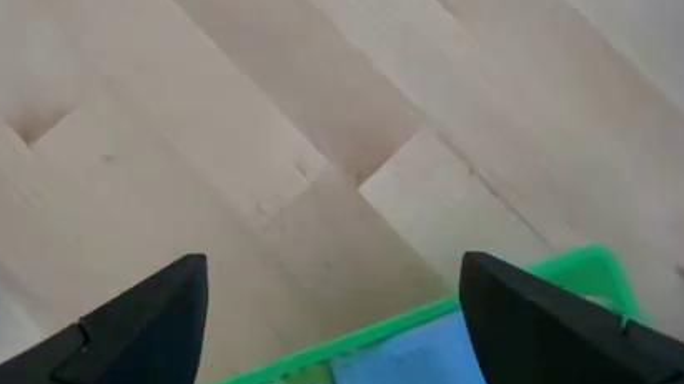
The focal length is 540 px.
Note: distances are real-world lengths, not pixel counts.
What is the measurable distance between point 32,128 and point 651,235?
0.943 feet

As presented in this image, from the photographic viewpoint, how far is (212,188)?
0.239 metres

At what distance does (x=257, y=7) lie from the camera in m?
0.253

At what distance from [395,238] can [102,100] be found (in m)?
0.147

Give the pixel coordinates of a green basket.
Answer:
(593, 280)

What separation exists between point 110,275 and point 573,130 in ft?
0.728

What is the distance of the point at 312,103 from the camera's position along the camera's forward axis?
25.0 cm

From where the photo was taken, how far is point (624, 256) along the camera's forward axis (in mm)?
260

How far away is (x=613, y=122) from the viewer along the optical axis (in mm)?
268

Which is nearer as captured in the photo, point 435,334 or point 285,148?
point 435,334

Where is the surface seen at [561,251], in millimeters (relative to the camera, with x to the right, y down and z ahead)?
(99, 27, 256)

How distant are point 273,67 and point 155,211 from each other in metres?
0.086

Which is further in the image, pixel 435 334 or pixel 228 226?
pixel 228 226

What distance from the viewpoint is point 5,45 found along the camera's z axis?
23.5 centimetres

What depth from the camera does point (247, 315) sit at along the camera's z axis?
0.234 metres

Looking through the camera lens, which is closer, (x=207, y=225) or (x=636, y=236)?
(x=207, y=225)

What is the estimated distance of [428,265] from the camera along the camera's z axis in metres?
0.247

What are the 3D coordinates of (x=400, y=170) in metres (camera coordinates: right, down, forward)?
(0.026, -0.010, 0.251)
